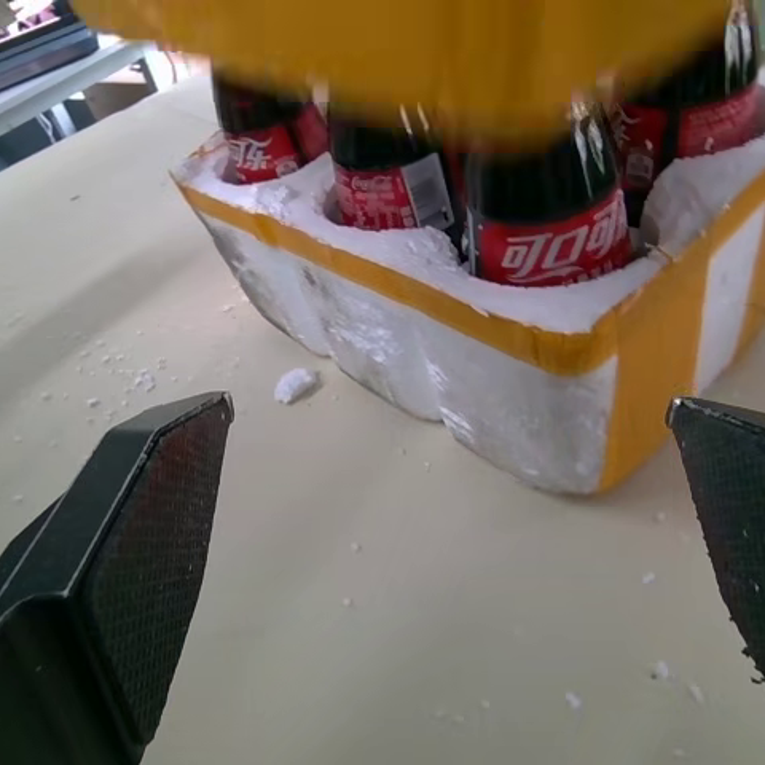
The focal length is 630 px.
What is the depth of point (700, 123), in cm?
20.8
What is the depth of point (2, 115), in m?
1.203
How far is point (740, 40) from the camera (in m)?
0.199
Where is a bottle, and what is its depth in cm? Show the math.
Position in the image: (549, 227)
Opposite edges: (469, 209), (619, 185)
Apparent span = sqrt((619 - 469)^2 + (209 - 185)^2) = 152 px
True span ≈ 4.3 cm
Depth = focal length * true span / apparent span = 630 * 4.3 / 152 = 17.8 cm
